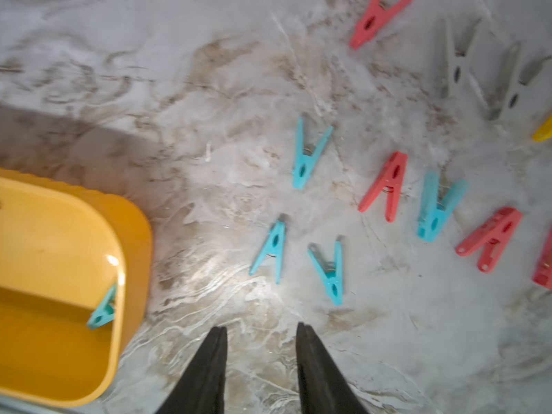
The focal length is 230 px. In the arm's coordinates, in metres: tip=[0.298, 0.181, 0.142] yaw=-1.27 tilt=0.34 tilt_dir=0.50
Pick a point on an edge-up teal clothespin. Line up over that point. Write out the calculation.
Edge-up teal clothespin: at (333, 278)
Spot straight below the gripper: (273, 247)
Offset right in the picture ~ 0.056 m
Offset up in the picture ~ -0.027 m
Picture right, in the arm's axes = (cos(yaw), sin(yaw)) = (cos(-1.27), sin(-1.27)) = (0.296, -0.955)
Picture up, in the arm's axes = (-sin(yaw), cos(yaw)) = (0.955, 0.296)
Move = offset right * picture right + offset up * picture up = 0.056 * (0.296, -0.955) + (-0.027) * (0.955, 0.296) = (-0.009, -0.061) m
Target = tip + move = (0.298, 0.181) + (-0.009, -0.061) = (0.289, 0.120) m
Distance to move = sqrt((-0.009)**2 + (-0.061)**2) = 0.062 m
Lined up before moving (within 0.02 m)? 0.062 >= 0.02, so no
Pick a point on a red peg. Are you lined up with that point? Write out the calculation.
Red peg: at (388, 181)
Spot straight below the gripper: (273, 247)
Offset right in the picture ~ 0.097 m
Offset up in the picture ~ 0.057 m
Picture right, in the arm's axes = (cos(yaw), sin(yaw)) = (cos(-1.27), sin(-1.27)) = (0.296, -0.955)
Picture up, in the arm's axes = (-sin(yaw), cos(yaw)) = (0.955, 0.296)
Move = offset right * picture right + offset up * picture up = 0.097 * (0.296, -0.955) + 0.057 * (0.955, 0.296) = (0.083, -0.076) m
Target = tip + move = (0.298, 0.181) + (0.083, -0.076) = (0.381, 0.105) m
Distance to move = sqrt(0.083**2 + (-0.076)**2) = 0.113 m
Lined up (within 0.02 m)? 0.113 >= 0.02, so no
